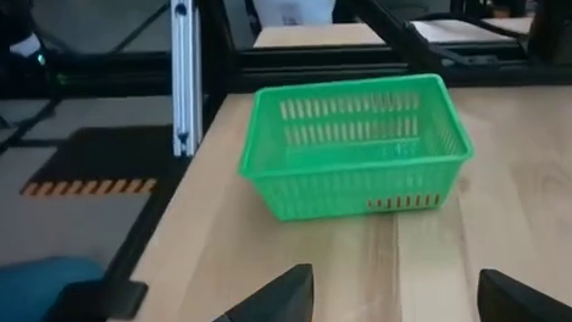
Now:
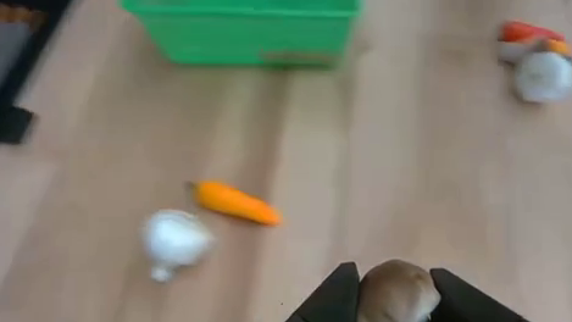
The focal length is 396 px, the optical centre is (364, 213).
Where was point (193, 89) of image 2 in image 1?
[300, 244]
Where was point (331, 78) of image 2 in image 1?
[436, 220]
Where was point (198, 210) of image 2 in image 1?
out of view
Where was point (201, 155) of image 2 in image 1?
[318, 314]
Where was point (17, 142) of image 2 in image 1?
[132, 316]
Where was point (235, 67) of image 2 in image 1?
[339, 218]
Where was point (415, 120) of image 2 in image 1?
[538, 253]
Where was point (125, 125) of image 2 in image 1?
[235, 288]
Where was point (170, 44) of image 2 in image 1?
[279, 203]
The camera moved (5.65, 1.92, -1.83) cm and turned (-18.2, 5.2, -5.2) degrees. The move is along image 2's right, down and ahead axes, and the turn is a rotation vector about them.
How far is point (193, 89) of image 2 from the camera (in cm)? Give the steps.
Match in image 1: (300, 244)
Lens distortion: small
With the camera's turn undone = (300, 244) rotated by (18.2, -5.2, 5.2) degrees = (263, 108)
Disparity in x = 263 - 193 = 70 px
Pixels from centre = 263 - 364 = -101 px
Depth = (focal length * move right - pixels from centre * move ahead) / disparity = (396 * 5.65 - (-101) * (-1.83)) / 70 = (2237.4 - 184.83) / 70 = 2052.57 / 70 = 29.3 cm
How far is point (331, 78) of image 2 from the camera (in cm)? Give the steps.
Match in image 1: (436, 220)
Lens distortion: small
With the camera's turn undone = (436, 220) rotated by (18.2, -5.2, 5.2) degrees = (406, 97)
Disparity in x = 406 - 331 = 75 px
Pixels from centre = 406 - 364 = 42 px
Depth = (focal length * move right - pixels from centre * move ahead) / disparity = (396 * 5.65 - 42 * (-1.83)) / 75 = (2237.4 - (-76.86)) / 75 = 2314.26 / 75 = 30.9 cm
